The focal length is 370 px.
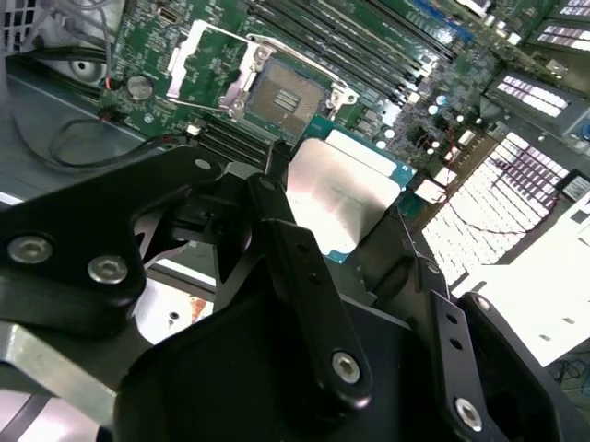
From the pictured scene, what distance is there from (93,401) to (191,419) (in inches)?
0.78

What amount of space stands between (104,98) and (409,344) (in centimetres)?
32.1

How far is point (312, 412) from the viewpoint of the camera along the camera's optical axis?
0.063 metres

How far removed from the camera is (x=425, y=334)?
9.1 centimetres

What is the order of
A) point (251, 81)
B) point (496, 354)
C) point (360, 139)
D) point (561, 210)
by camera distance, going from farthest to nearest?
point (251, 81)
point (561, 210)
point (360, 139)
point (496, 354)

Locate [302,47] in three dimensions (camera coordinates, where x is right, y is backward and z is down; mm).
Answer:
(7, -287, -135)

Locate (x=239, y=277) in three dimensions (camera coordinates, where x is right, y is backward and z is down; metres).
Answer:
(-0.015, -0.100, 0.016)

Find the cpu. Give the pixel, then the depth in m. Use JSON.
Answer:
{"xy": [342, 198], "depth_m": 0.149}

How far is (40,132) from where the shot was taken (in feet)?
0.862

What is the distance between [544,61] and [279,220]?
9.52 inches

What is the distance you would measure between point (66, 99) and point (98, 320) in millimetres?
317

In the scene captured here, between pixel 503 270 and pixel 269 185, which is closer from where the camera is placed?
pixel 269 185

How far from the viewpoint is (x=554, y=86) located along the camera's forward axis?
239mm

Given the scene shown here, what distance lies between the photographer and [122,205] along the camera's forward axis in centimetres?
8.3

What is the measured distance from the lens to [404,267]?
0.129m

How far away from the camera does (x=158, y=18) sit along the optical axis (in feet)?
0.910

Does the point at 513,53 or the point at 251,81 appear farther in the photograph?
the point at 251,81

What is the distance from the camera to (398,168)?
0.151 meters
